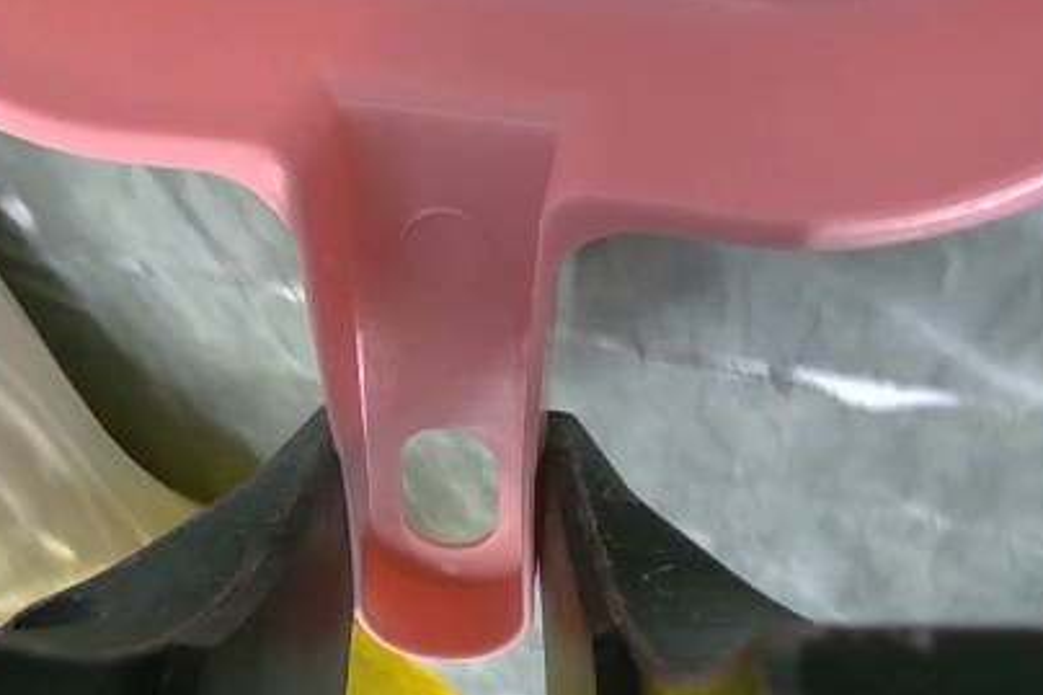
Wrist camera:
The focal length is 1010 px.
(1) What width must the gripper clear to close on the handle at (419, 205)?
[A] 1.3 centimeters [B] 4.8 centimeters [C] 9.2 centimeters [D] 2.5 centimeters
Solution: D
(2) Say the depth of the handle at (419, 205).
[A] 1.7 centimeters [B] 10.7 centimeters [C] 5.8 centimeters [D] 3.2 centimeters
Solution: B
